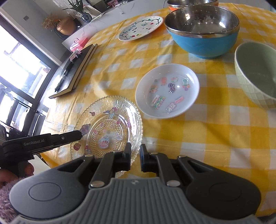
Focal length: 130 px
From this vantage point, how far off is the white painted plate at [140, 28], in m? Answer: Close to 0.315 meters.
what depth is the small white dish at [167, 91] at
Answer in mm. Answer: Close to 185 millimeters.
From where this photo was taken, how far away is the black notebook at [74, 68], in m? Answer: Depth: 0.348 meters.
